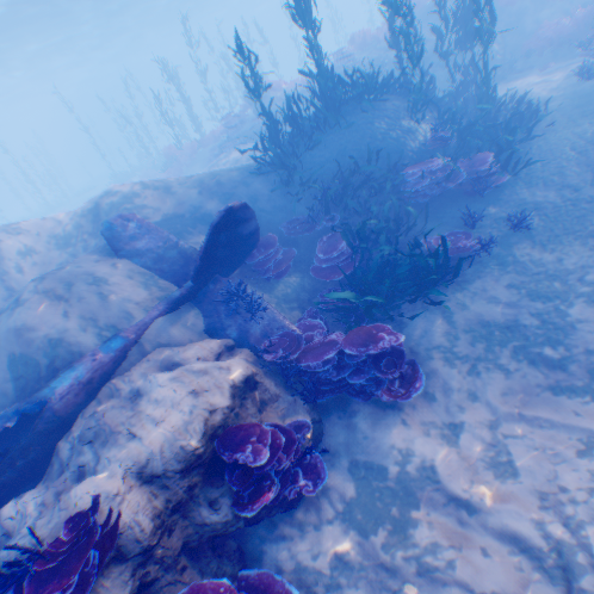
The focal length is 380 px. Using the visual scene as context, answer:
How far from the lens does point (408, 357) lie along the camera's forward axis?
702 centimetres

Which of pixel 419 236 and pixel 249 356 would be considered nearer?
pixel 249 356

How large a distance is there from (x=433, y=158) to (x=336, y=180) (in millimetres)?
2814

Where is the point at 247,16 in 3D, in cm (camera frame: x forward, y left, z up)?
(7103, 866, 5022)

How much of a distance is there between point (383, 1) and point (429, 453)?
10560 mm

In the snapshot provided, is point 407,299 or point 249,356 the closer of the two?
point 249,356

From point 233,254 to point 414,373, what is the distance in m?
4.56

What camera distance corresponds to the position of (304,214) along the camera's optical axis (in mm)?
10433

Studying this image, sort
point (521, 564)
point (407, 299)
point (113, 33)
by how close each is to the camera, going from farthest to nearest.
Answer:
point (113, 33)
point (407, 299)
point (521, 564)

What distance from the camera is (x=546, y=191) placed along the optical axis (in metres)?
8.49

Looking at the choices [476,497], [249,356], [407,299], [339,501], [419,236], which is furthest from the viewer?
[419,236]

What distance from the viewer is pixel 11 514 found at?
204 inches

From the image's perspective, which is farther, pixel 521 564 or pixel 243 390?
pixel 243 390

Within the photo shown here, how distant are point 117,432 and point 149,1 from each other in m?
45.9

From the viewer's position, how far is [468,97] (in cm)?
1268

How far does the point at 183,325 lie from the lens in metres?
7.31

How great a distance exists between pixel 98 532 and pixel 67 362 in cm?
344

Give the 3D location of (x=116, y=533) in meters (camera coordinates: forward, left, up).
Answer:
(4.09, 1.92, -2.54)

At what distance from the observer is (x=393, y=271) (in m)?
8.12

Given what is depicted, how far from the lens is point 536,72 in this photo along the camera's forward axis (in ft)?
50.8

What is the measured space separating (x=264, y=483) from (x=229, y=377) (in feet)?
5.36

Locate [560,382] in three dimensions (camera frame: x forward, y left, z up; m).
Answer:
(5.90, -4.26, -1.38)

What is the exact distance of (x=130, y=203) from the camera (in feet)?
36.2
